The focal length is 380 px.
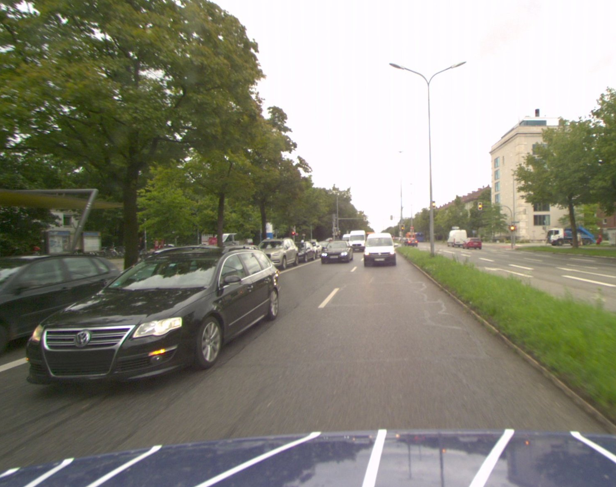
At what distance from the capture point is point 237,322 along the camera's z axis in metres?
5.76

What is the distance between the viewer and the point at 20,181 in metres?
26.0

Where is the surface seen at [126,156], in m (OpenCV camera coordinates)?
(-5.65, -2.85, 13.80)

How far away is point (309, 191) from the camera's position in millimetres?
32782

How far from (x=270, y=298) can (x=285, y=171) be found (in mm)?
19125

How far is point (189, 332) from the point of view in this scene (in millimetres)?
4487

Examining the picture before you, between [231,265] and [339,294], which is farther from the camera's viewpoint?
[339,294]

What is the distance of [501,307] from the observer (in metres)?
5.83

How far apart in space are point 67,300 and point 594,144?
29.2 m

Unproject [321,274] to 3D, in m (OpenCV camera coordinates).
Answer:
(0.84, 1.46, 18.13)

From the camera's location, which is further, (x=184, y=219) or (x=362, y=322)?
(x=184, y=219)

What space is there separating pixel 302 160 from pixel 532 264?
1658 cm

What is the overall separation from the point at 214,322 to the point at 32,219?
92.9 feet

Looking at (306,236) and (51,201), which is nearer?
(51,201)

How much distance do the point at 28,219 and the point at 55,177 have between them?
125 inches

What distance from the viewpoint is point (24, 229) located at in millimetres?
28184

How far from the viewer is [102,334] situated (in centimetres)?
433

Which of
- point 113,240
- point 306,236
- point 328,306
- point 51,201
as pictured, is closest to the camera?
point 328,306

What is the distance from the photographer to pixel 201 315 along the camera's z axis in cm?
557

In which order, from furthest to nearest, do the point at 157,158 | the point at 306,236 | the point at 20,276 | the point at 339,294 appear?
the point at 306,236
the point at 157,158
the point at 339,294
the point at 20,276

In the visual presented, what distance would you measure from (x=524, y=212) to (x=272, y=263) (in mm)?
65339

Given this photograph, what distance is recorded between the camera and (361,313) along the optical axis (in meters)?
8.24

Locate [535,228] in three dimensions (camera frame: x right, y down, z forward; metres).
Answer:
(45.42, -2.98, 67.09)
